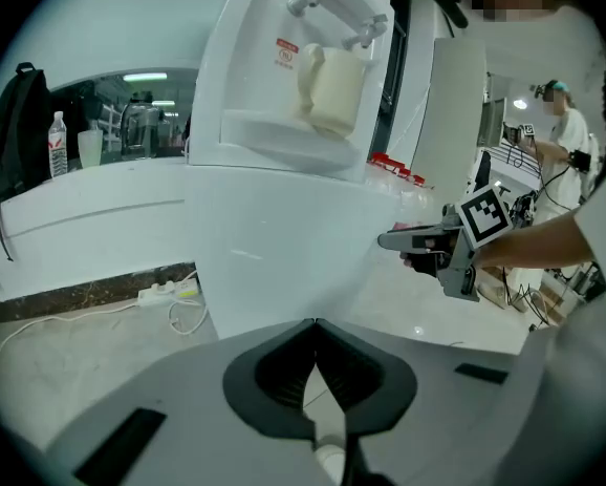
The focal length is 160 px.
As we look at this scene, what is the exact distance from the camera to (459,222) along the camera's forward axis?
15.8 cm

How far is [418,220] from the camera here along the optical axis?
0.85 m

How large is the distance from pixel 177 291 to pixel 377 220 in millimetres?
571

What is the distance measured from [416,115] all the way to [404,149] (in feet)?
0.96

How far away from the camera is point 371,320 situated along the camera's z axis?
1.572 ft

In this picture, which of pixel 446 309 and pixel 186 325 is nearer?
pixel 186 325

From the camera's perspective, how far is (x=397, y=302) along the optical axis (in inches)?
21.84

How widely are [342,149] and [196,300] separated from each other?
53.6 centimetres

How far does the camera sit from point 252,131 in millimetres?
141

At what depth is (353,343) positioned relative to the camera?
0.239ft

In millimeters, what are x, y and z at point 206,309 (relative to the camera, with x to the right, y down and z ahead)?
(-280, 191, 405)

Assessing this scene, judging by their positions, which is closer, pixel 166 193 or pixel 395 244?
pixel 395 244

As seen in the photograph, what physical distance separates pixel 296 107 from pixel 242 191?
0.11 m

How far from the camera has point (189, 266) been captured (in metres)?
0.44

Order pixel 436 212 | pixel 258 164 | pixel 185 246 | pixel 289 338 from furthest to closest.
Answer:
pixel 436 212 > pixel 185 246 > pixel 258 164 > pixel 289 338

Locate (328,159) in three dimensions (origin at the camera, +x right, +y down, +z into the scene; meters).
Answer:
(0.036, -0.122, 0.211)

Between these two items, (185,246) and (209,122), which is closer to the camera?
(209,122)

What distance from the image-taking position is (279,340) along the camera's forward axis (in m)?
0.08

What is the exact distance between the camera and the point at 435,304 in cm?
54.3

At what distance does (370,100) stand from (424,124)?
1.16 m

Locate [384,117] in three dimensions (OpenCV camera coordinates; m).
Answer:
(0.680, -1.073, 1.029)

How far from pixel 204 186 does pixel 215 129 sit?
0.06 meters

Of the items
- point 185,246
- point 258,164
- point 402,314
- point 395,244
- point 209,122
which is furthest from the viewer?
point 402,314
